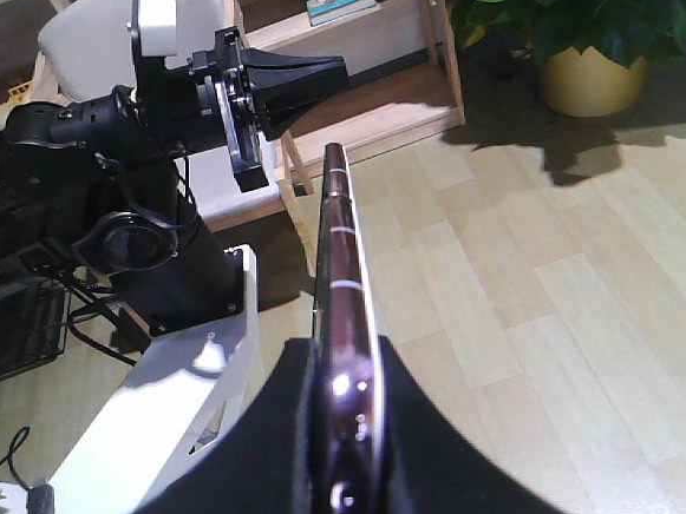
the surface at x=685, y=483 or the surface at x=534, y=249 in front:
surface at x=685, y=483
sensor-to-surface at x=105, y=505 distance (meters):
0.4
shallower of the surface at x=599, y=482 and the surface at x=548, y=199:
surface at x=599, y=482
